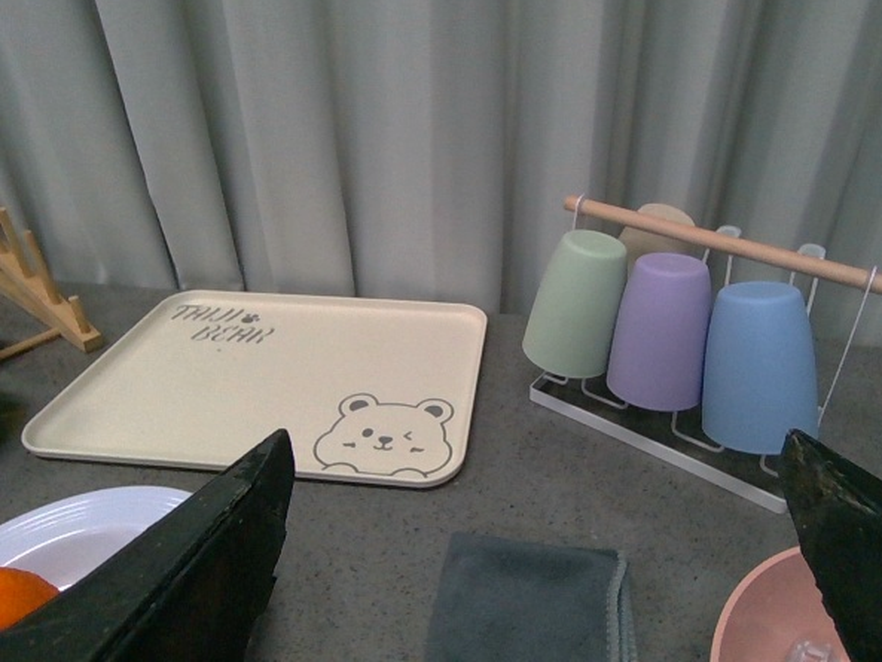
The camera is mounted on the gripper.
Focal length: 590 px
1. Distance from the end of the fingers to the pink bowl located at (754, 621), please.
0.266 m
2. What movement along the gripper's own three axes takes its tips to the plate located at (64, 539)?
left 0.288 m, down 0.262 m, forward 0.190 m
3. Side of the cup rack located at (673, 438) with respect to the end effector: left or right?
right
4. Up or down from the gripper's aim in the wrist cam: how far to the orange?
down 0.226 m
